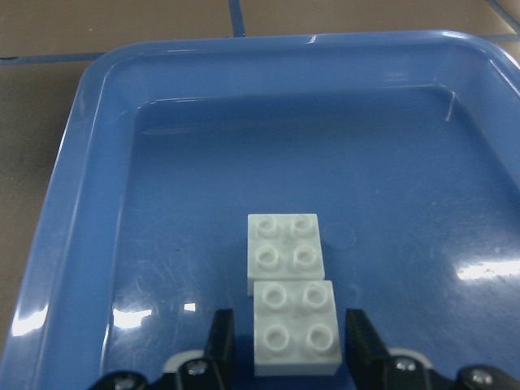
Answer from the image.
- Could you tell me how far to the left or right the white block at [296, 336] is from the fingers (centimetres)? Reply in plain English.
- 0.1 centimetres to the right, approximately.
